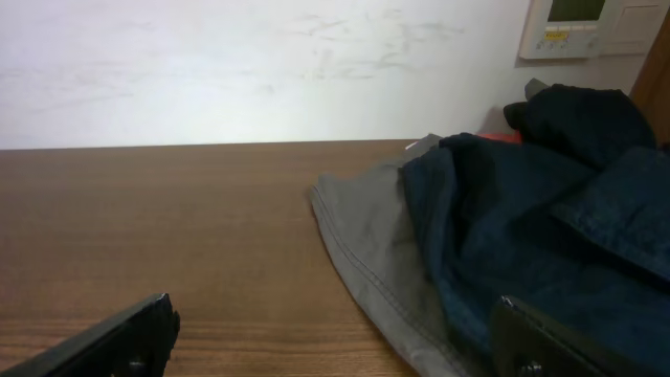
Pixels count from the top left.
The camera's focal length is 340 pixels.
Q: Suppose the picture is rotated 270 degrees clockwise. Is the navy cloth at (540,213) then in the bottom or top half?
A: top
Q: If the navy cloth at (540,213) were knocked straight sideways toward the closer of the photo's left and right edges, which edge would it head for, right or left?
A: right
